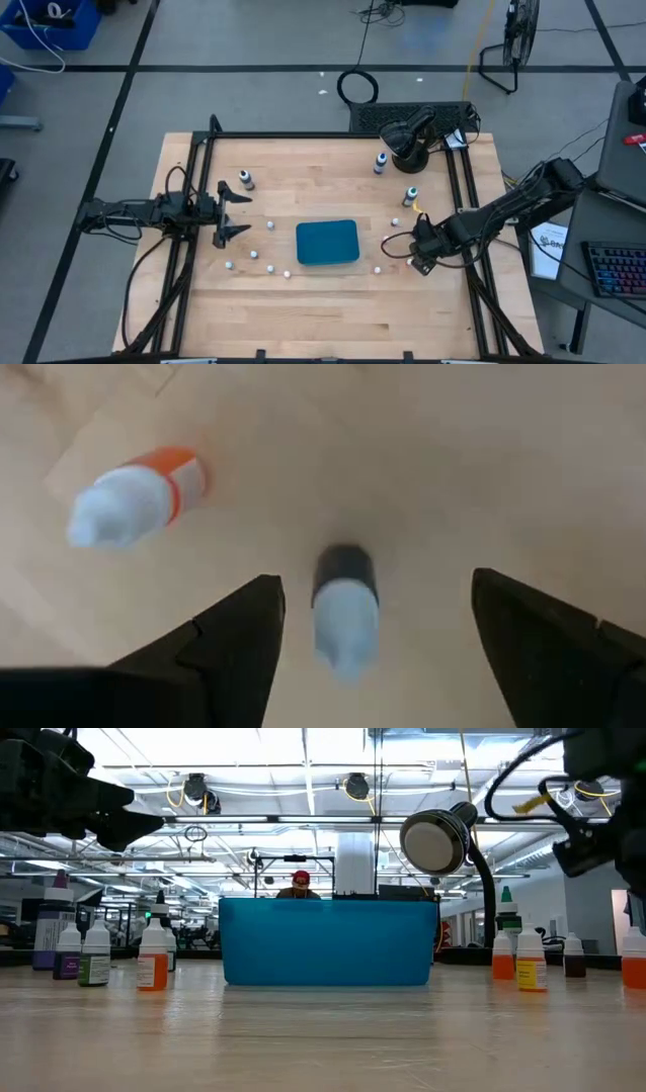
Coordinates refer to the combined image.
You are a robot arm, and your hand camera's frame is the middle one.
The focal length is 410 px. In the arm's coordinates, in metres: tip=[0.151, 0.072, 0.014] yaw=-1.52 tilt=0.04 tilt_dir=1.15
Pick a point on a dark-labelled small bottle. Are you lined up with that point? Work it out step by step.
Dark-labelled small bottle: pixel (345, 604)
Going straight down, the gripper lands at: (378, 541)
Gap right in the image ≈ -0.009 m
Gap up in the image ≈ -0.008 m
Image right, in the arm's axes = (cos(yaw), sin(yaw)) = (cos(-1.52), sin(-1.52)) = (0.051, -0.999)
Image up, in the arm's axes = (-sin(yaw), cos(yaw)) = (0.999, 0.051)
Move = gap right × image right + gap up × image up = -0.009 × (0.051, -0.999) + (-0.008) × (0.999, 0.051) = (-0.008, 0.009) m
New position = tip + move = (0.151, 0.072) + (-0.008, 0.009) = (0.143, 0.081) m
Length of the move = √((-0.008)² + 0.009²) = 0.012 m
Lined up (within 0.02 m)? 0.012 < 0.02, so yes
